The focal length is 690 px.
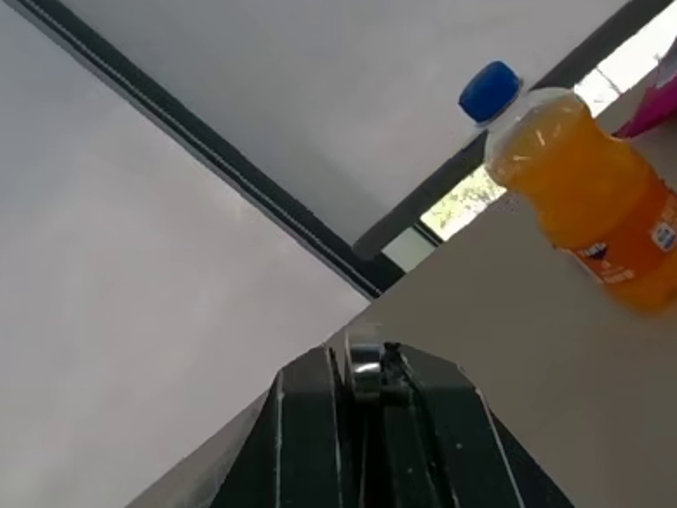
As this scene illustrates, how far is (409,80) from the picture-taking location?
747 millimetres

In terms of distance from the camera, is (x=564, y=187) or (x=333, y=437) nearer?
(x=333, y=437)

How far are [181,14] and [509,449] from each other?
750mm

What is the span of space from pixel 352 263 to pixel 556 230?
1.616 ft

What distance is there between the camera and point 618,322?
0.39 m

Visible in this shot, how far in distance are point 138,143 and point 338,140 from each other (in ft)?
0.79

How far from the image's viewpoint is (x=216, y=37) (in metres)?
0.75

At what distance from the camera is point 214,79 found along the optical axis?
0.78 metres

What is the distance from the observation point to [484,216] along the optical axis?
0.58 metres

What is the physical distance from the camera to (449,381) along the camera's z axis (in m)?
0.08

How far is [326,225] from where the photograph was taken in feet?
2.80

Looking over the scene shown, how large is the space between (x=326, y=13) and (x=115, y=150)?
0.984 ft

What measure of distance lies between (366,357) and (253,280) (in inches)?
32.55

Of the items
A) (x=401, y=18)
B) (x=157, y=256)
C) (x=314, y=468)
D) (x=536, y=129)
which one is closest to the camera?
(x=314, y=468)

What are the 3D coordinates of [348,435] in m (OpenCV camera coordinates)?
(0.001, 0.019, 0.071)

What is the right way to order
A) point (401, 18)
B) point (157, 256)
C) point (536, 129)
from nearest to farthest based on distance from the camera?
point (536, 129) < point (401, 18) < point (157, 256)

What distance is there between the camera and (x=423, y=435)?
72 millimetres

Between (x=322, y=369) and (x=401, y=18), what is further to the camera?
(x=401, y=18)

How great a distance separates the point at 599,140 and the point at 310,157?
1.649 feet

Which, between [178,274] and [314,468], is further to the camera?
[178,274]

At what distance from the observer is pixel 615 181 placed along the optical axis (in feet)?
1.13

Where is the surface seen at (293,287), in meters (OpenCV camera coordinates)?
(-0.060, 0.045, 0.901)

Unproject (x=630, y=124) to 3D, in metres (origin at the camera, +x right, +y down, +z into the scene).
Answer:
(0.191, -0.085, 0.469)
